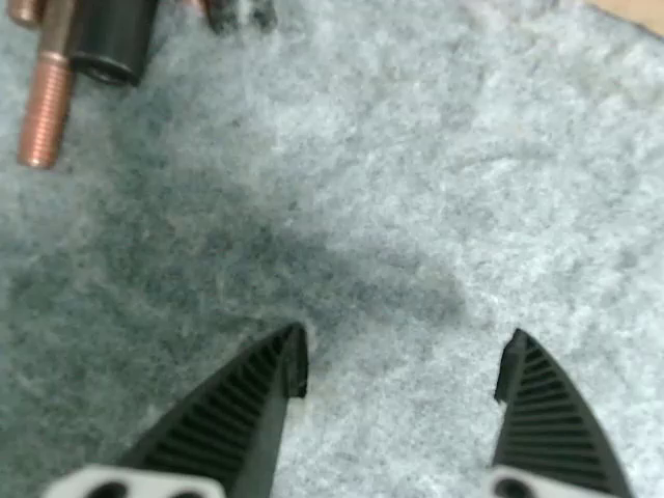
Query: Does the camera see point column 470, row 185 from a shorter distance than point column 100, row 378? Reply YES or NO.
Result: NO
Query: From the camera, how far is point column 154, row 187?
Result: 5.2 in
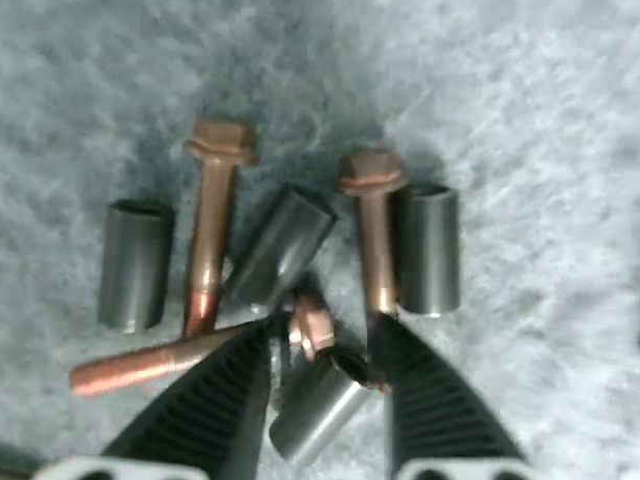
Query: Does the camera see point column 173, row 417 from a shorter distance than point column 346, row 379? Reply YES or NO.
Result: YES
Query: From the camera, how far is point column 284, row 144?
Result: 5.5 in
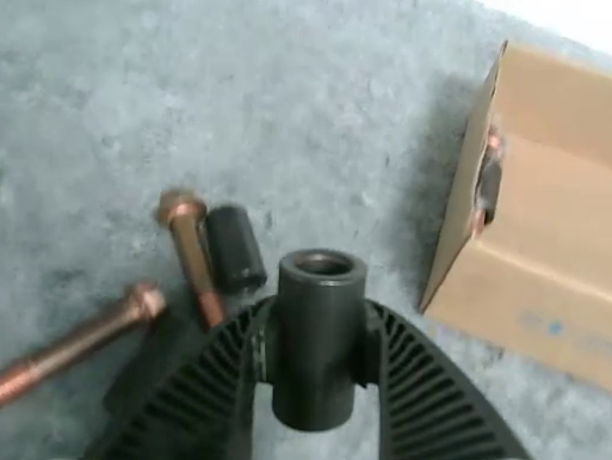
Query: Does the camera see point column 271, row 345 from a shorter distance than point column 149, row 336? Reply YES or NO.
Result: YES
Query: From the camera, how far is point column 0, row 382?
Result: 7.2 in
